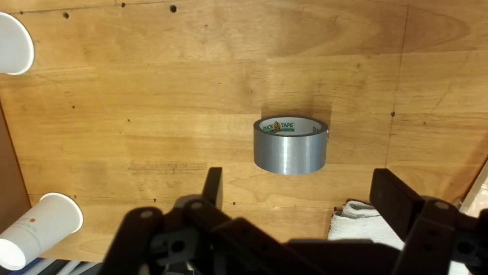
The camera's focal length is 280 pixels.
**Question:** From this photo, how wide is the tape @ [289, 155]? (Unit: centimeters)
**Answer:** 8.9 centimeters, roughly.

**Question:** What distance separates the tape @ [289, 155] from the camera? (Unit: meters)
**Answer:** I'd say 0.326 meters.

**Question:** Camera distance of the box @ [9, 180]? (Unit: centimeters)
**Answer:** Around 49.0 centimeters.

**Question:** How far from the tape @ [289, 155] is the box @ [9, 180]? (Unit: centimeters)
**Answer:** That's roughly 49.5 centimeters.

